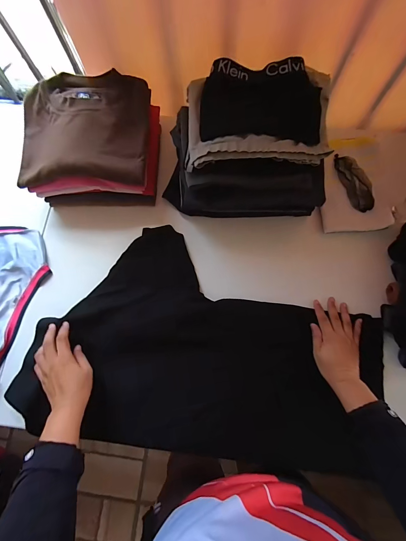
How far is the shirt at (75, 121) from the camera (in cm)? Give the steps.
Endpoints: (24, 128), (149, 128)
Physical span ~ 26.1 cm
Span in pixels = 149 - 24 = 125 px
Focal length ~ 270 px
Depth = focal length * physical span / span in pixels = 270 * 26.1 / 125 = 56.4 cm
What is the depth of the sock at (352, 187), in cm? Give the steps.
Endpoints: (336, 153), (364, 212)
Physical span ~ 14.5 cm
Span in pixels = sqrt((364 - 336)**2 + (212 - 153)**2) = 65 px
Depth = focal length * physical span / span in pixels = 270 * 14.5 / 65 = 60.2 cm
